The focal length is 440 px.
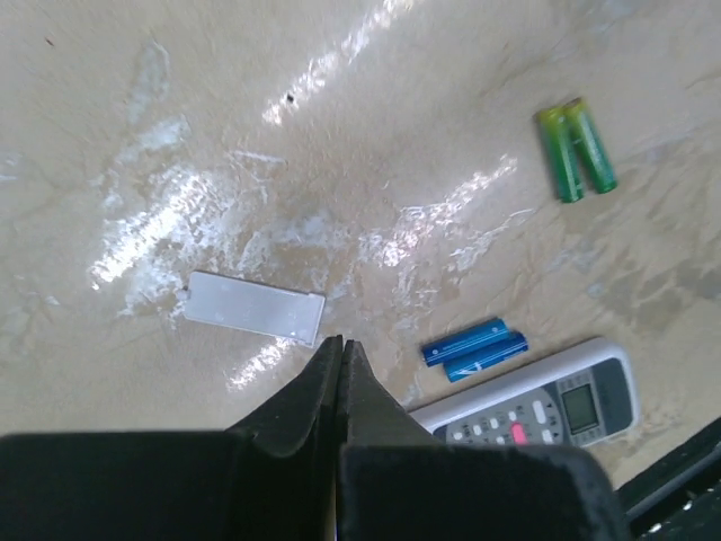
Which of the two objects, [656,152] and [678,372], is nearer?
[656,152]

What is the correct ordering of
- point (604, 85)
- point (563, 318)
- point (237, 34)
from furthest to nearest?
point (563, 318) → point (604, 85) → point (237, 34)

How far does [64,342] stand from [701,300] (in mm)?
320

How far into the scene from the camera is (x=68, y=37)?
0.166 m

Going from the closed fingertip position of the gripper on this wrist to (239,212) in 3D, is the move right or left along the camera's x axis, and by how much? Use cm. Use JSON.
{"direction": "left", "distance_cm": 4.8}

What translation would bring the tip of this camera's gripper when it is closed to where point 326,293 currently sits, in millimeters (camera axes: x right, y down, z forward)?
(-11, -15, 59)

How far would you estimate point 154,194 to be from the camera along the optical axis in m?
0.186

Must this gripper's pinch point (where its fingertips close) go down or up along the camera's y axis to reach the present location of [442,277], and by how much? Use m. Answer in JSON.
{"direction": "up", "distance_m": 0.023}

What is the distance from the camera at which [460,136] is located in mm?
193

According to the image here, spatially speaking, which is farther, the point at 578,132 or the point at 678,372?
the point at 678,372

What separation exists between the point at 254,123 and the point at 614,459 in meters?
0.270

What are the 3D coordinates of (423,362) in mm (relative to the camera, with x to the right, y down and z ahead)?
(28, 45, 224)

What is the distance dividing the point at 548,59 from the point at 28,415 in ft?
0.954

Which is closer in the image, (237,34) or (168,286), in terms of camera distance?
(237,34)

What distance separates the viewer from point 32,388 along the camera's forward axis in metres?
0.206

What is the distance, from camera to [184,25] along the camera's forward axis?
0.554 feet

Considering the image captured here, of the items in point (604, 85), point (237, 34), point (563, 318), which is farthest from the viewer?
point (563, 318)

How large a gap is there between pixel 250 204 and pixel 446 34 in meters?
0.109

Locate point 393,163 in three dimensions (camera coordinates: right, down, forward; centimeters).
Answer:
(1.1, -4.8, 19.3)

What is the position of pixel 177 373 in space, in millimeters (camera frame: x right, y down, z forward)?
(-92, 48, 212)

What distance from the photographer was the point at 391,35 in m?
0.178

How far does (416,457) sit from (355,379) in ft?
0.232

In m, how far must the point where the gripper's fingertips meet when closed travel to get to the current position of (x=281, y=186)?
0.081

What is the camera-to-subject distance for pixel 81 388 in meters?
0.209

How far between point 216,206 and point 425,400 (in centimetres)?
14.1

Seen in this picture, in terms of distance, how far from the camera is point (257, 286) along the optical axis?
0.666ft

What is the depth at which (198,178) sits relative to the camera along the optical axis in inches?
7.33
